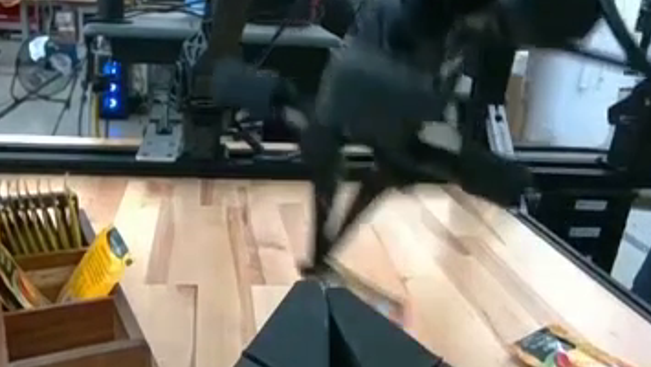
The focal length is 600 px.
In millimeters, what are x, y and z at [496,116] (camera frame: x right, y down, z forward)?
(285, -112, 1036)

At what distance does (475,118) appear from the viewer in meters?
1.03

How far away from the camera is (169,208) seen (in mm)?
728

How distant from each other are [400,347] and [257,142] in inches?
35.08

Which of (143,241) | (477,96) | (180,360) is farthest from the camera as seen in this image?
(477,96)

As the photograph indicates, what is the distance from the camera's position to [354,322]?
0.09 meters

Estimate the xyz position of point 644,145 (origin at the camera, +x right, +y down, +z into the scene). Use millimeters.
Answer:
(581, -68, 1137)

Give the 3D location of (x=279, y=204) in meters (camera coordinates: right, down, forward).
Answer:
(-0.062, 0.028, 0.774)

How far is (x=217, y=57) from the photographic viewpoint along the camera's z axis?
0.71m

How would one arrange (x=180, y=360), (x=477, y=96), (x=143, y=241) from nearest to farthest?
(x=180, y=360) → (x=143, y=241) → (x=477, y=96)

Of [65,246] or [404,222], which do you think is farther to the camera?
[404,222]

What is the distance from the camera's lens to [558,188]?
118.7 centimetres

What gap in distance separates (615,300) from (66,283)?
0.52 meters

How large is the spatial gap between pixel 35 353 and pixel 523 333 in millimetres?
398

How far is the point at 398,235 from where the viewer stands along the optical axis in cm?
71.4

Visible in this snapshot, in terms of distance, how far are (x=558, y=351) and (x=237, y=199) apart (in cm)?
42.9

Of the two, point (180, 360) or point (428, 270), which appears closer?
point (180, 360)

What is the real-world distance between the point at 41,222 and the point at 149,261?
132 mm

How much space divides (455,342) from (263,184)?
41.1 cm

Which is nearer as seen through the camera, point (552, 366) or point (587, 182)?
point (552, 366)

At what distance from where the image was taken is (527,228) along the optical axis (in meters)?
0.78

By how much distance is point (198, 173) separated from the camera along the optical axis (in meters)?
0.86

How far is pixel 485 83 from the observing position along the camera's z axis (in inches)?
39.83
